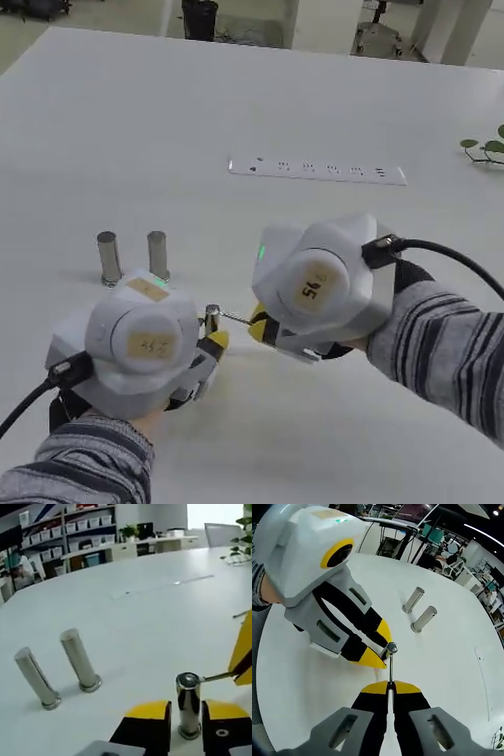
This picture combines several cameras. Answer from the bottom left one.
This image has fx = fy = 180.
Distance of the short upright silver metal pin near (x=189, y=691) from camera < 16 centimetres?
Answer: yep
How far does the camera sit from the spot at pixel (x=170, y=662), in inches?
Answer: Its depth is about 7.8 inches.
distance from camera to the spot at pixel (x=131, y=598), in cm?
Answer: Roughly 39.5 centimetres.
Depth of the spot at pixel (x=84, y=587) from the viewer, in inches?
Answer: Maybe 22.1 inches.
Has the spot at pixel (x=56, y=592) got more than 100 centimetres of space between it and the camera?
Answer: nope
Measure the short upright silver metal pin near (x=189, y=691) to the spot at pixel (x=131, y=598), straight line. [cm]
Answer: Looks like 32.2 centimetres.
